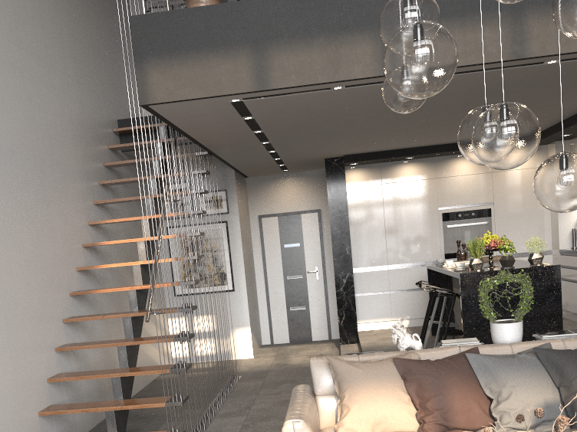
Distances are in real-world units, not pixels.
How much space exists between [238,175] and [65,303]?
4290mm

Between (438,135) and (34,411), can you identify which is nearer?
(34,411)

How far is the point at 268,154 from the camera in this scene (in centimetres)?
821

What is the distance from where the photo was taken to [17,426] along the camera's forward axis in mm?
4764

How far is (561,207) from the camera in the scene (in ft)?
9.02

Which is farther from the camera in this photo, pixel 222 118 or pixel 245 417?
pixel 245 417

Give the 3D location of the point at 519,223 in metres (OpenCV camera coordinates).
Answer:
(3.13, 0.11, 9.35)

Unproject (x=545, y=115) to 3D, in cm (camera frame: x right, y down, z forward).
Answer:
(269, -103, 740)

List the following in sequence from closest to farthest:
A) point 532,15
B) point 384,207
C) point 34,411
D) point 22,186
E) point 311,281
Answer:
1. point 532,15
2. point 34,411
3. point 22,186
4. point 384,207
5. point 311,281

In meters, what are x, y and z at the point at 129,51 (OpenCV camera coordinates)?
(-2.10, -2.13, 9.28)

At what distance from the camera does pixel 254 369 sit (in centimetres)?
850

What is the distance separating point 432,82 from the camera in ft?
7.32

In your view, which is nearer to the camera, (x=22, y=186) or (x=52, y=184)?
(x=22, y=186)

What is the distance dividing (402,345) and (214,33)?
2511mm

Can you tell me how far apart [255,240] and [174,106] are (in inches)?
225

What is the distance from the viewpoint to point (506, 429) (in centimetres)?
376

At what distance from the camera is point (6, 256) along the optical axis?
16.5 ft

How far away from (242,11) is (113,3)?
4.53 m

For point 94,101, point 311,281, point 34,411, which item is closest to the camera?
point 34,411

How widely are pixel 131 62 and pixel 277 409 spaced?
5298 millimetres

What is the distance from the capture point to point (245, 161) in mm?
8637

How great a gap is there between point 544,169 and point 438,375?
1639 mm

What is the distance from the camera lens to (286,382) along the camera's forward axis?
295 inches
